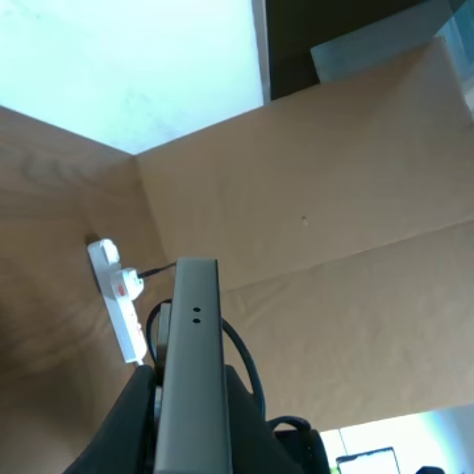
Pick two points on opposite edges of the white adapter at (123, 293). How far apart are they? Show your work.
Real span ≈ 20.6 cm
Edges: (105, 240), (144, 353)
Span in pixels = √((144 − 105)² + (353 − 240)²) = 120 px
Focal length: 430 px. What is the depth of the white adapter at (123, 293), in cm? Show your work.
Depth = focal length × real span / span in pixels = 430 × 20.6 / 120 = 73.8 cm
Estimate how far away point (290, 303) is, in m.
1.052
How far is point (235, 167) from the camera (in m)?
1.061
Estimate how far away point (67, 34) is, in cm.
44.4
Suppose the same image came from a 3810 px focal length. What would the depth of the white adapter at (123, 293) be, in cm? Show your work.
Depth = focal length × real span / span in pixels = 3810 × 20.6 / 120 = 654.0 cm
